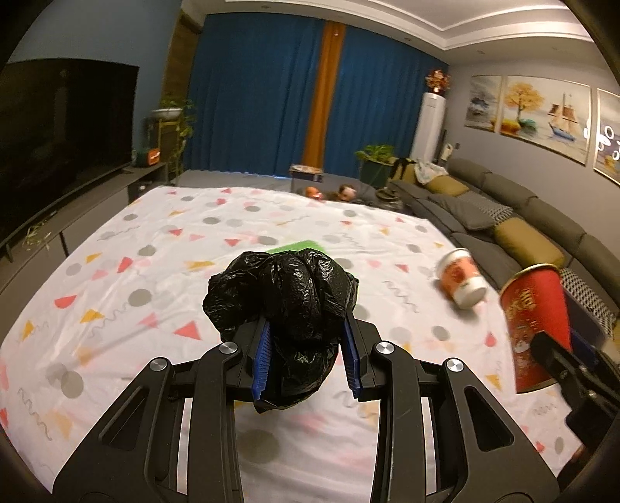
(1) Depth of the table at (116, 279) from the viewer? Round it. Reply in plain English.
Solution: Its depth is about 0.2 meters.
(2) What distance separates the crumpled black plastic bag from the camera? Round it. Reply in plain English.
Solution: About 0.1 meters from the camera.
(3) Range to the spot at (123, 156)? Round it. Reply in plain English.
Solution: Its depth is about 1.3 meters.
(4) Quick one: depth of the spot at (271, 50)? Round it. Reply in plain English.
Solution: Roughly 2.2 meters.
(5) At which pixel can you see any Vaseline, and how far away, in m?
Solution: I can't tell, because I don't see any Vaseline.
